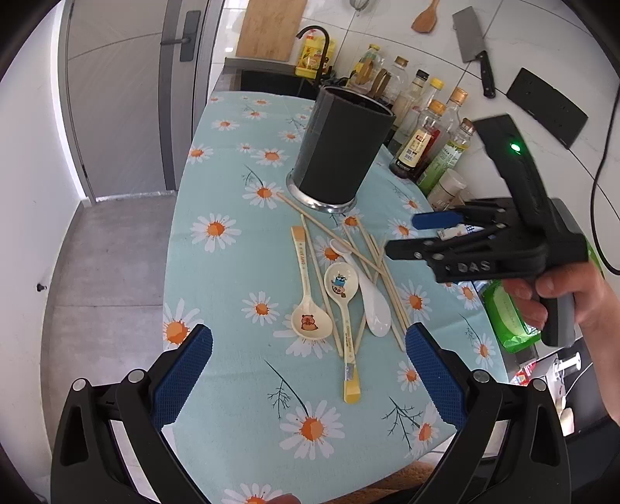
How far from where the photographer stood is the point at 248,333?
0.218m

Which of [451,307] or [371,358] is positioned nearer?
[371,358]

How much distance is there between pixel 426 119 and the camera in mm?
388

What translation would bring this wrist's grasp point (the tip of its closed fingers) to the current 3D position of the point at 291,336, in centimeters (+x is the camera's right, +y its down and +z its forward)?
(-2.0, 4.1, 9.9)

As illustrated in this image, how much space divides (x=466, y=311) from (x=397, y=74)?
0.598 metres

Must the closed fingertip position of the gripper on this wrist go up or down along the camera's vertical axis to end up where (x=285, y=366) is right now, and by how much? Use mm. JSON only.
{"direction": "down", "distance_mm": 66}

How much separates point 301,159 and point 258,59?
94.2cm

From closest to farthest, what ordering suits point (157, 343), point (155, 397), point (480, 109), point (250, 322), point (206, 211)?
point (155, 397) → point (250, 322) → point (206, 211) → point (480, 109) → point (157, 343)

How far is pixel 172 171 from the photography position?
1218mm

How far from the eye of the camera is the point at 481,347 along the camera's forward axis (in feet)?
0.947

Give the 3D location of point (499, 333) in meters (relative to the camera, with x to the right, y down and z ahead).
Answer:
(0.326, 0.129, 0.306)

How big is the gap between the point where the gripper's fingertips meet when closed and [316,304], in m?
0.129

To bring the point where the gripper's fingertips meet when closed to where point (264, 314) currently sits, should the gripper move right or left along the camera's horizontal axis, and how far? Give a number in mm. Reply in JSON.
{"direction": "left", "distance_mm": 48}

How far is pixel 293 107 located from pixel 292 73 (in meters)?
0.529

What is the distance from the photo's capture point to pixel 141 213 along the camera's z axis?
1222mm

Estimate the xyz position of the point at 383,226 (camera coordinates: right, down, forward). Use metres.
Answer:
(0.113, -0.053, 0.368)

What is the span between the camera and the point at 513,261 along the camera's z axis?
10.9 cm

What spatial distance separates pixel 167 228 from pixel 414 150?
1.335 meters

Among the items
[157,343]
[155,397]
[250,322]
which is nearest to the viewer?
[155,397]

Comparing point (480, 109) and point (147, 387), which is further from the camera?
point (480, 109)

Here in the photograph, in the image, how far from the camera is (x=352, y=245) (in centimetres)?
32.3

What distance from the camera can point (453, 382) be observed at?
65 mm

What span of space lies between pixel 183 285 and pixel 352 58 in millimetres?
1077

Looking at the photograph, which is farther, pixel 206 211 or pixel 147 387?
pixel 206 211

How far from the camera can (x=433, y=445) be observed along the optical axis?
0.614 feet

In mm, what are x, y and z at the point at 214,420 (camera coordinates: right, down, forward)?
(-85, 139, 160)

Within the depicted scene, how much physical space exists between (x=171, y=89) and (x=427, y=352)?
4.450 ft
